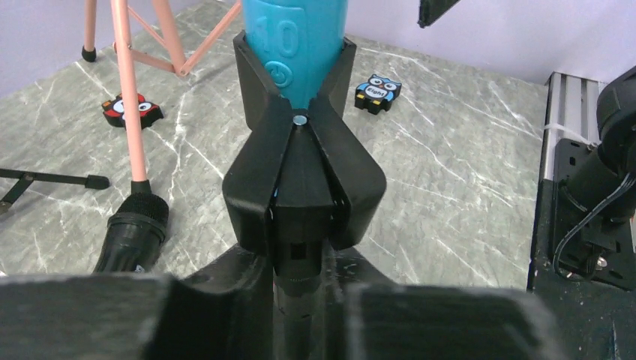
measured depth of the surface at x=126, y=19 ... 30 cm.
the surface at x=187, y=53 vs the aluminium framing rail at x=561, y=105 farther ... The surface at x=187, y=53.
estimated depth of the surface at x=161, y=127 ... 43 cm.
camera-to-surface at x=260, y=145 distance ... 9 cm.
camera-nearest of the surface at x=607, y=126 and the surface at x=389, y=30 ... The surface at x=607, y=126.
